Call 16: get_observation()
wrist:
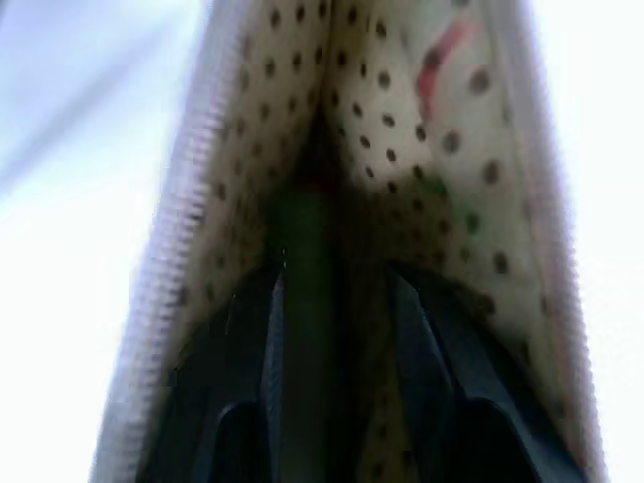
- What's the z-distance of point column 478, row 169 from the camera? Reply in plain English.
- Maybe 7.1 cm.
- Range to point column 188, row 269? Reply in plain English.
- Depth: 6.8 cm.
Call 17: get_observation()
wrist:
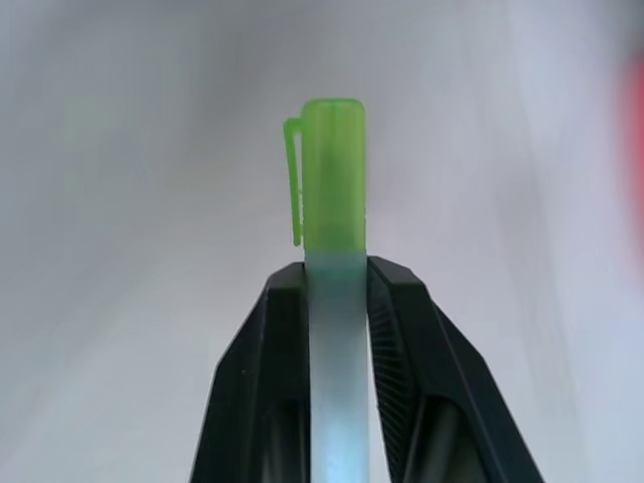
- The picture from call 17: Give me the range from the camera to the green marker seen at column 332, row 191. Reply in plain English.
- It's about 9.0 cm away.
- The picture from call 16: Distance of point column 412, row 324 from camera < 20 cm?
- yes
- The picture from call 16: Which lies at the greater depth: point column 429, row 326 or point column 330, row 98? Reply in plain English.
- My answer is point column 330, row 98.
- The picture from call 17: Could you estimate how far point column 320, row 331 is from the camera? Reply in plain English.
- It's roughly 9.3 cm from the lens.
